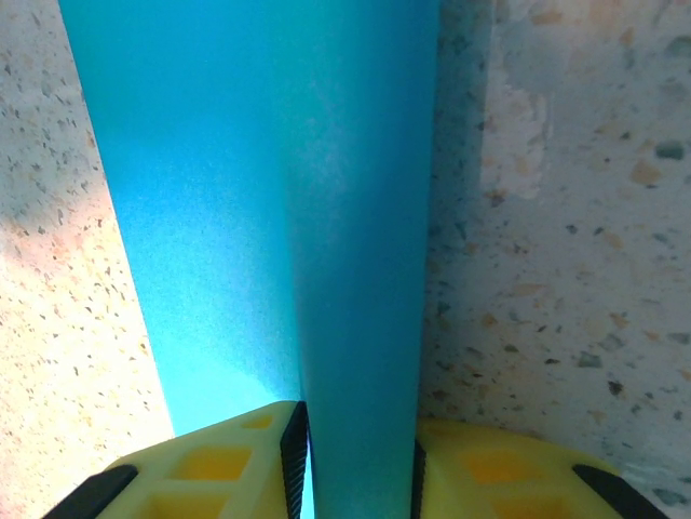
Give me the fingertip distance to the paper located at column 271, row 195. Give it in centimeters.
It measures 5.2 cm.
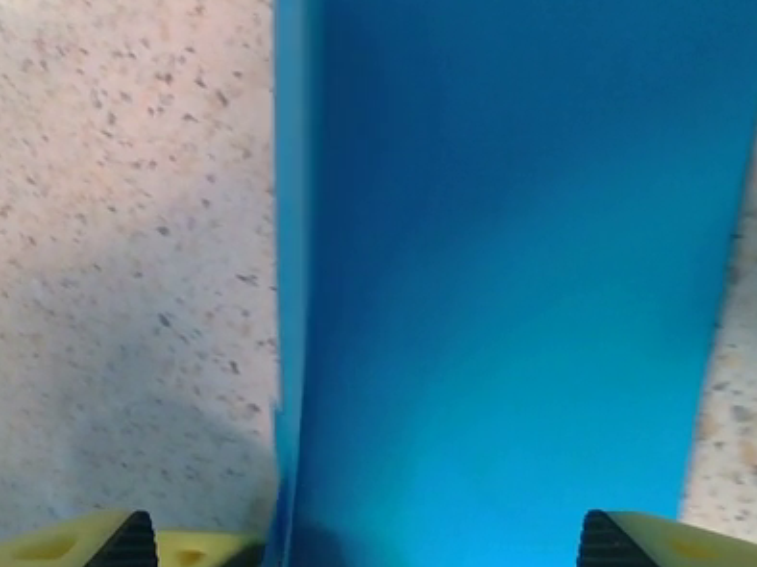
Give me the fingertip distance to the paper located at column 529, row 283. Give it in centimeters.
It measures 5.9 cm.
